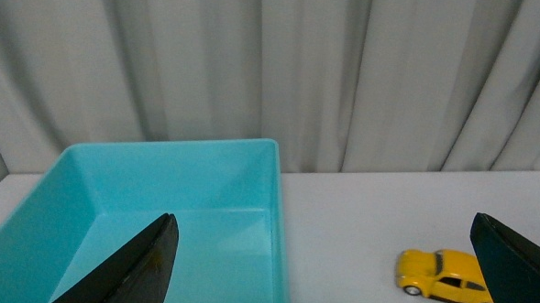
**Question:** Which gripper-frame move puts the fingers right at the toy at (424, 272) in mm? A rough figure will do.
**Answer:** 130 millimetres right, 228 millimetres down and 172 millimetres forward in the hand's frame.

**Question:** How far forward is the rectangular turquoise plastic bin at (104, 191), measured from the fingertips along where the gripper points in mm? A rough figure will do.
**Answer:** About 278 millimetres along the axis.

**Question:** How should I move, left or right, to get my gripper in line with the rectangular turquoise plastic bin?
**Answer:** Going by the photo, left.

